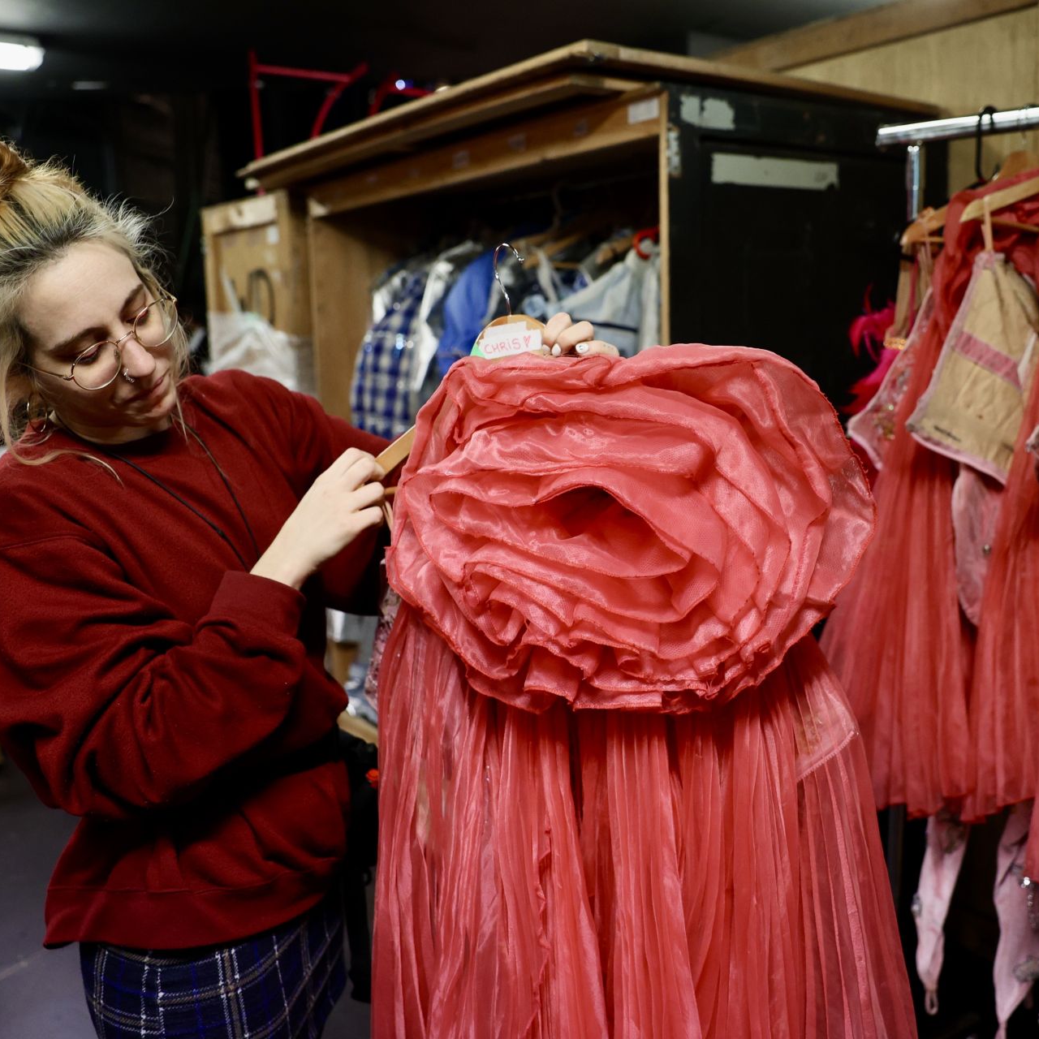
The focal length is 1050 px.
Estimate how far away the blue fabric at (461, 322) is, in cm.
245.7
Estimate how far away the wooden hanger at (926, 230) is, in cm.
156.2
